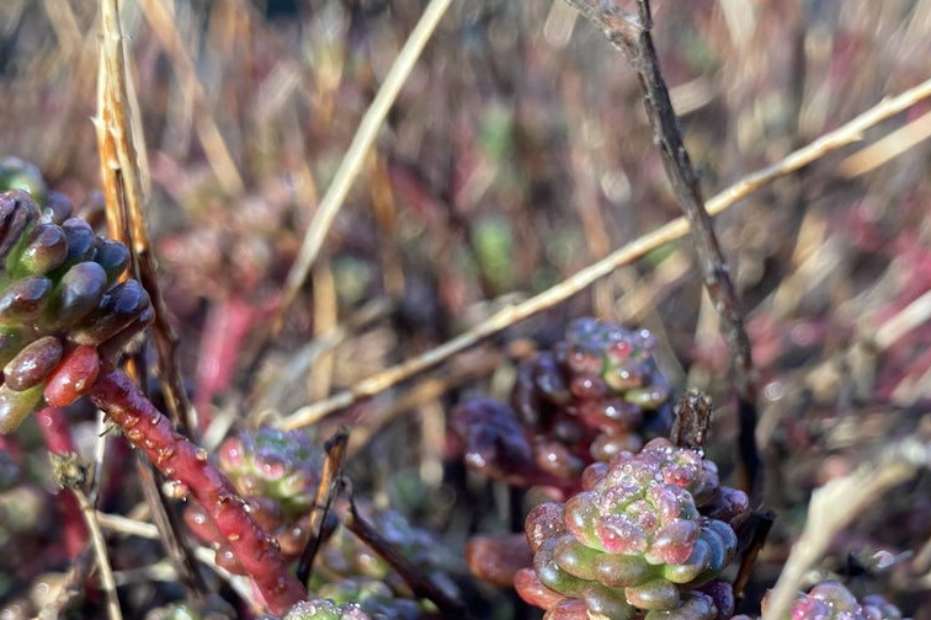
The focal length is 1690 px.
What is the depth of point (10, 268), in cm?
11.1
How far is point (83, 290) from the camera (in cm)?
11.0
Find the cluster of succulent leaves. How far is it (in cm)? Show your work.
Pixel: (42, 309)
Endpoints: (0, 429), (74, 217)
Apparent span = sqrt((74 - 0)^2 + (429 - 217)^2) = 225 px
True span: about 1.5 cm
Depth = focal length * true span / apparent span = 1690 * 1.5 / 225 = 11.3 cm
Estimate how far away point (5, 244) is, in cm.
11.0
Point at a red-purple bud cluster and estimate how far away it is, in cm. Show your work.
Pixel: (569, 407)
Endpoints: (466, 460), (656, 364)
Apparent span = sqrt((656 - 466)^2 + (460 - 364)^2) = 213 px
True span: about 1.8 cm
Depth = focal length * true span / apparent span = 1690 * 1.8 / 213 = 14.3 cm
